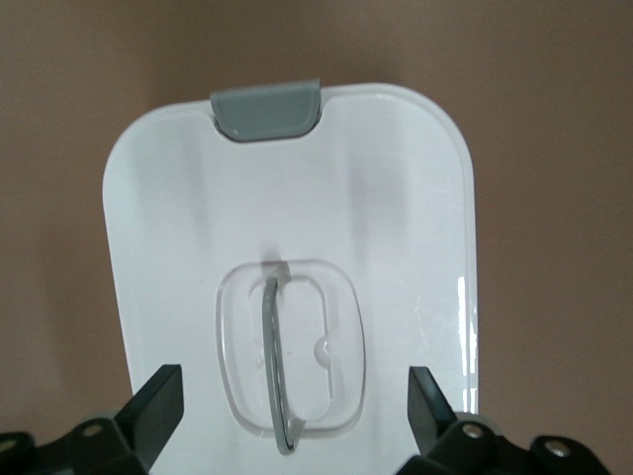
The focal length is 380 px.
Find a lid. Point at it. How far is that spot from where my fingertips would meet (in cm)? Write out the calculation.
Where the fingertips would meet: at (295, 386), depth ≈ 16.4 cm
Lid: at (293, 262), depth ≈ 23.8 cm
Ahead = object depth - fingertip depth = 23.8 - 16.4 = 7.4 cm
Right of the fingertips ≈ -0.6 cm
Down from the fingertips ≈ -4.9 cm
Distance = √(ahead² + right² + down²) = √(7.4² + (-0.6)² + (-4.9)²) = 8.9 cm
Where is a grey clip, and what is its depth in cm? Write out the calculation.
Pixel: (278, 111)
Edges: (216, 119), (320, 106)
Size in the image = √((320 - 216)² + (119 - 106)²) = 105 px
Actual size ≈ 6.1 cm
Depth = focal length × actual size / size in the image = 380 × 6.1 / 105 = 22.1 cm
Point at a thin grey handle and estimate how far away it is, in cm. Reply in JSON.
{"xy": [287, 427], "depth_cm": 23.4}
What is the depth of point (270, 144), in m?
0.225
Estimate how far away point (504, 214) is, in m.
0.368
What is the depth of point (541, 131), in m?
0.353
